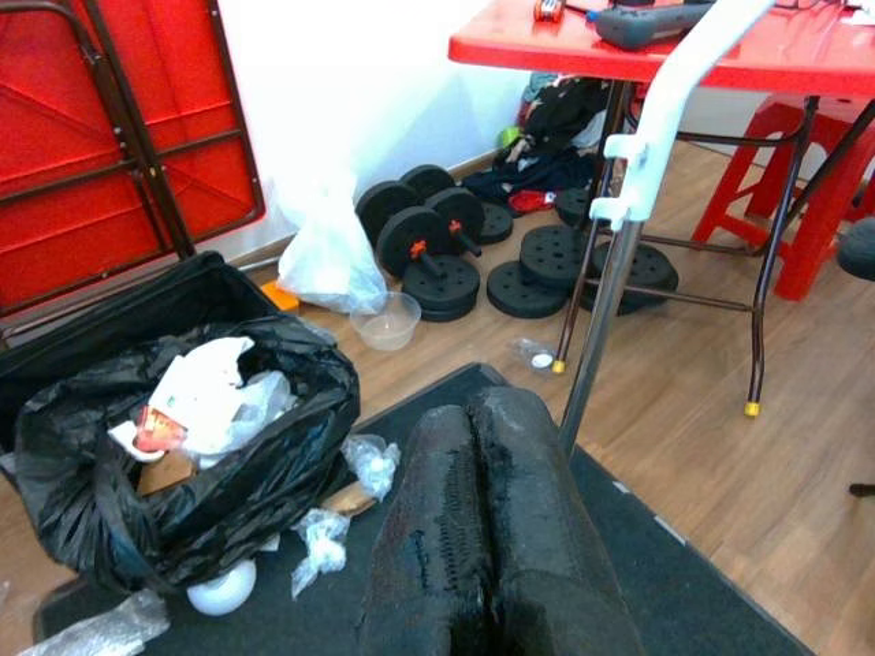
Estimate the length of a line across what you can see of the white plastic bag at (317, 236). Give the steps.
Real size ≈ 31.4 cm
Edges: (303, 189), (340, 311)
Apparent size = sqrt((340 - 303)^2 + (311 - 189)^2) = 127 px
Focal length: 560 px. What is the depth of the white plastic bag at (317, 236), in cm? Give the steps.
Distance = focal length * real size / apparent size = 560 * 31.4 / 127 = 138.5 cm
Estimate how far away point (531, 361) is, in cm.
130.5
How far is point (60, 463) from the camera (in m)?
0.83
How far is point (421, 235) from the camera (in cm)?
146.0
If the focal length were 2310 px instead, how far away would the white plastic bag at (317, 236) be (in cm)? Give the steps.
Distance = focal length * real size / apparent size = 2310 * 31.4 / 127 = 571.1 cm
